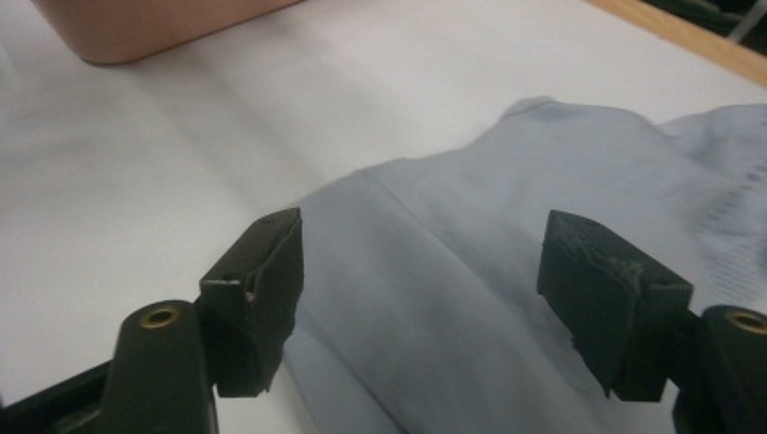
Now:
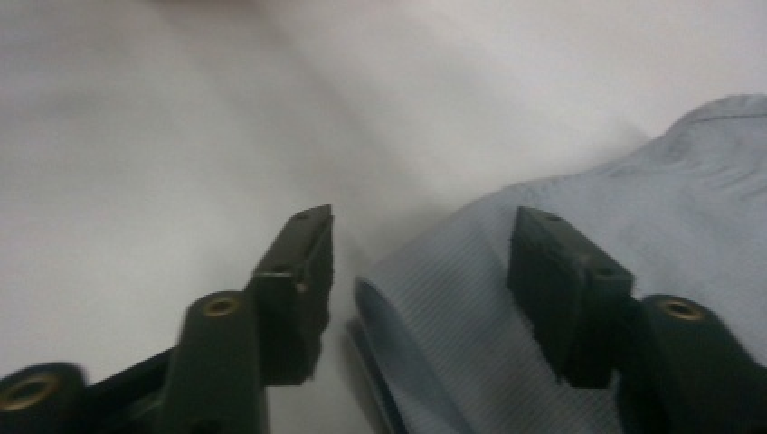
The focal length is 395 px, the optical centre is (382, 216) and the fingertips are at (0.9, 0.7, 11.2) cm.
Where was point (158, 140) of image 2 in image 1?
[135, 167]
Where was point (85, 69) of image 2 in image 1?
[82, 123]
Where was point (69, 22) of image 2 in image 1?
[71, 92]
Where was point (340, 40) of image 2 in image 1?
[271, 86]
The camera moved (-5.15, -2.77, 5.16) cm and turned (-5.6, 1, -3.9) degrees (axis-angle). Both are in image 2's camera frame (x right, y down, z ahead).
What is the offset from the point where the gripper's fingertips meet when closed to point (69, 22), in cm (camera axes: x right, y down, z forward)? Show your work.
Match in image 1: (71, 92)
Lens distortion: small, but the parallax is too slight for a reliable depth
Depth ≈ 17.1 cm
Right of the camera ≈ -13.7 cm
Down from the camera ≈ -8.5 cm
Offset = (right, down, depth) − fingertips = (-13.7, -8.5, 17.1) − (0.9, 0.7, 11.2) = (-14.6, -9.2, 5.9) cm
Between the fingers? no
